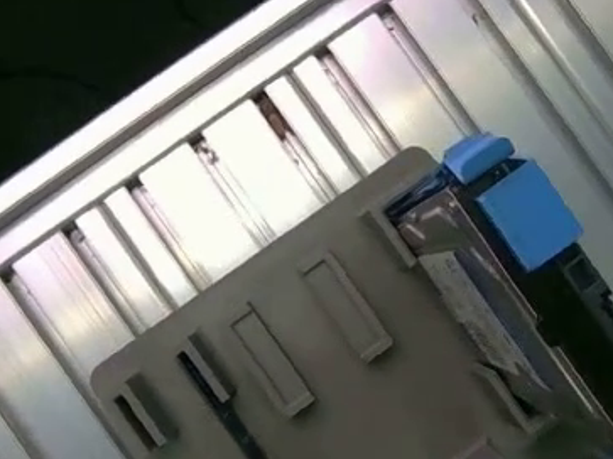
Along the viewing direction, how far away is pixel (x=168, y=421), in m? about 0.329 metres
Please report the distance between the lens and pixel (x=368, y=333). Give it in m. about 0.328 metres
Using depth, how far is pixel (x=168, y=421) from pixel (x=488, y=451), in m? about 0.158 metres
